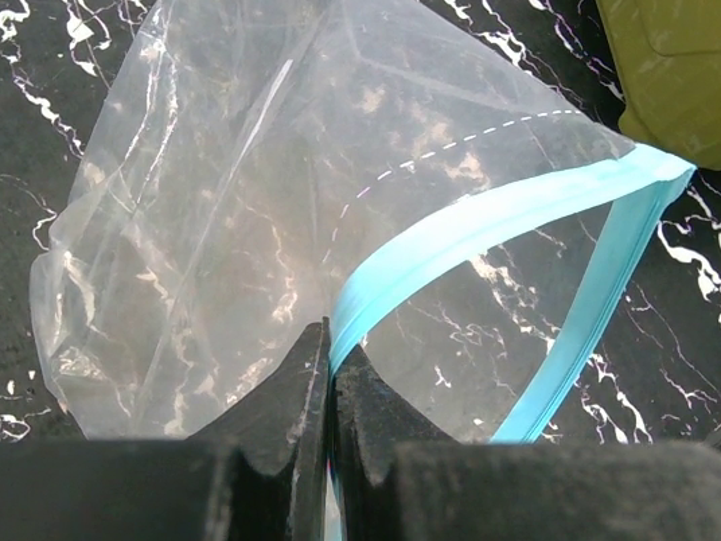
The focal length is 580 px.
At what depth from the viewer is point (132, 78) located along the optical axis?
1.210 ft

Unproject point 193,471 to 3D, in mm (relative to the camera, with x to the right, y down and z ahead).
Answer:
(-10, 12, 34)

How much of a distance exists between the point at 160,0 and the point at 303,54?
103 millimetres

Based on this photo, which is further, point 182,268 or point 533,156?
point 533,156

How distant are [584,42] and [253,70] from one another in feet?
0.899

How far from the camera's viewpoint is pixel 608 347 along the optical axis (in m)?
0.396

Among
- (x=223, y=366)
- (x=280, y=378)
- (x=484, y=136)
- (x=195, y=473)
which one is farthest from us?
(x=484, y=136)

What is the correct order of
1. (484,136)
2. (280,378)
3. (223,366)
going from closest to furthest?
(280,378) < (223,366) < (484,136)

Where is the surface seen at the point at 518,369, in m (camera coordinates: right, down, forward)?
(0.101, 0.063, 0.376)

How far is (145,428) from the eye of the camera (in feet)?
1.030

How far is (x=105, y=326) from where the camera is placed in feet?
1.063

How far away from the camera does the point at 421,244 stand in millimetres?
127

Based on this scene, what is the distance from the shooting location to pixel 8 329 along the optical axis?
1.017 ft

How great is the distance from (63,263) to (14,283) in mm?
28

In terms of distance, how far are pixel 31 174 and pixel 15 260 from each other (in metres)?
0.054

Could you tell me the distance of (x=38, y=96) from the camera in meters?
0.353

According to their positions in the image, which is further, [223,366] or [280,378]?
[223,366]

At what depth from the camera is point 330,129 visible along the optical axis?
0.386 metres

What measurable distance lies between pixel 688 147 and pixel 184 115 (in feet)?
1.140

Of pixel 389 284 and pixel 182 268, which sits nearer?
pixel 389 284

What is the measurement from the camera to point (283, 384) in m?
0.103

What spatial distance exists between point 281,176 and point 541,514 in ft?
1.155

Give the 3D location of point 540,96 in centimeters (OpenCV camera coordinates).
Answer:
(13.5, -13.1, 44.1)
